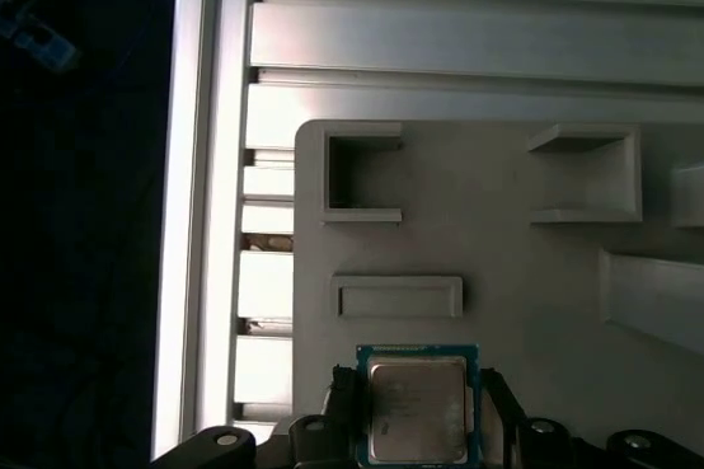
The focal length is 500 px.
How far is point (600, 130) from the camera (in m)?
0.20
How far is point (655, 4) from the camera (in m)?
0.24
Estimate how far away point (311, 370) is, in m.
0.23
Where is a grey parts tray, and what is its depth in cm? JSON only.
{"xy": [444, 231], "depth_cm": 23.1}
